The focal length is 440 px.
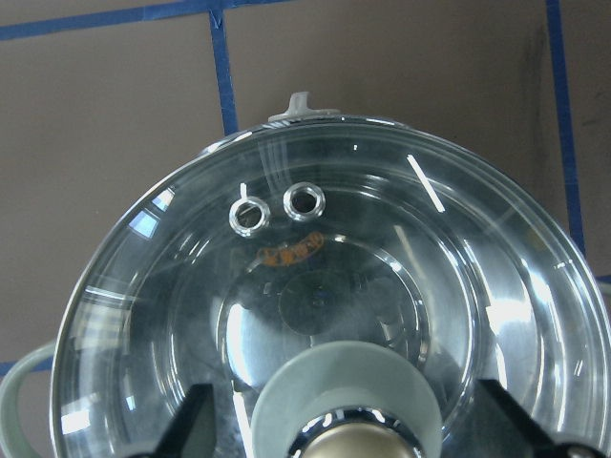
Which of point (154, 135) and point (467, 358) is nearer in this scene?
point (467, 358)

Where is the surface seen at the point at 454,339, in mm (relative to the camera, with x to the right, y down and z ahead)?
(81, 64, 248)

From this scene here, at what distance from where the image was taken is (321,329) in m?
0.258

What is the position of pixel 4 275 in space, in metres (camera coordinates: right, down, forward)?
(-0.220, 0.035, 0.315)

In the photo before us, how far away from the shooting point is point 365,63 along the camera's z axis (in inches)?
12.41

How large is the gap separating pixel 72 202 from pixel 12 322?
0.097m

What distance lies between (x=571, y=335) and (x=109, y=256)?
0.201 metres

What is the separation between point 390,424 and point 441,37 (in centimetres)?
27.6

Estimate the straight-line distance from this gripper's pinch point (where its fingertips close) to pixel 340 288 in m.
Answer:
0.099

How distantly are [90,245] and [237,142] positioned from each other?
0.628 feet

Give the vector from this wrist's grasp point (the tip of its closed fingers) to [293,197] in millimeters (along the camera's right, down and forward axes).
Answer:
(-19, -74, 54)

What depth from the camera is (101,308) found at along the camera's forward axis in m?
0.185

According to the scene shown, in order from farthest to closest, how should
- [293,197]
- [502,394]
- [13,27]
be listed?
[13,27]
[293,197]
[502,394]

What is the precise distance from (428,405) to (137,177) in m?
0.249

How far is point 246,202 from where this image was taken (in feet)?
0.677

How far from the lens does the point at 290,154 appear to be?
0.621 ft

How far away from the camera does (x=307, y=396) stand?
0.480 feet

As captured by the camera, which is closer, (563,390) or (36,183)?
(563,390)

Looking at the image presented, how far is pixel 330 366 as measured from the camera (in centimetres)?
15.0

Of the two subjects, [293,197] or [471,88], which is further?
[471,88]

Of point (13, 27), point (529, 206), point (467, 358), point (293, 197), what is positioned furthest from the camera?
point (13, 27)

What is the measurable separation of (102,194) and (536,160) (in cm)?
31.4

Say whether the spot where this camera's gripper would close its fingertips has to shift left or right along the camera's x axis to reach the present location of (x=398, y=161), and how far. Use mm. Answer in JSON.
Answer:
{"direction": "right", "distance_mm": 28}

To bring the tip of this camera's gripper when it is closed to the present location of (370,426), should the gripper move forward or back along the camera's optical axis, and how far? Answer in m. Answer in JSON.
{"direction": "back", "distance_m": 0.028}

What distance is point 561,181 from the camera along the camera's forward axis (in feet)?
1.063

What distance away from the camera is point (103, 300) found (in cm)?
18.5

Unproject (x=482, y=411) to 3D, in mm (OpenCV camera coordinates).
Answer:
(54, 58, 138)
